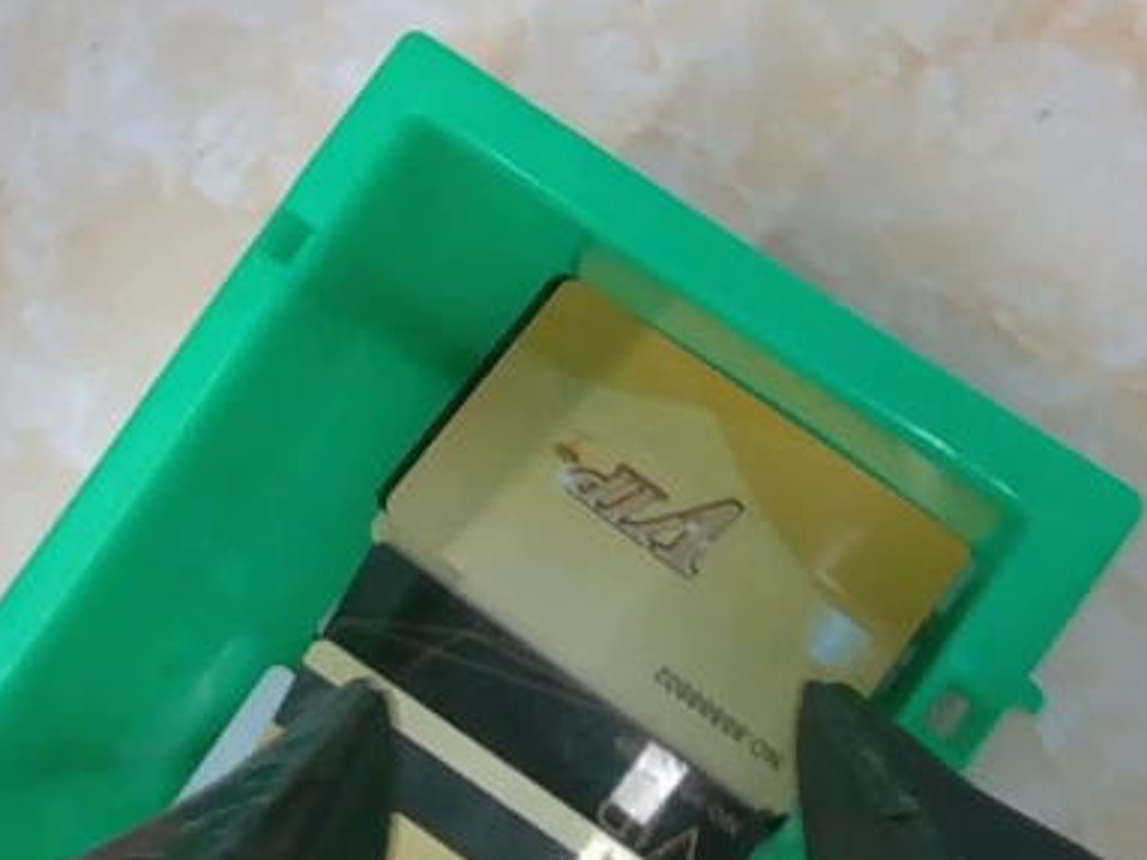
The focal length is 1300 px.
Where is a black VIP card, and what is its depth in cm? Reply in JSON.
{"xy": [408, 627], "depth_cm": 22.8}
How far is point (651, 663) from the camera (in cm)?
21.6
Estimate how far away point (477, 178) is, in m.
0.186
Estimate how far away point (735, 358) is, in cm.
19.5
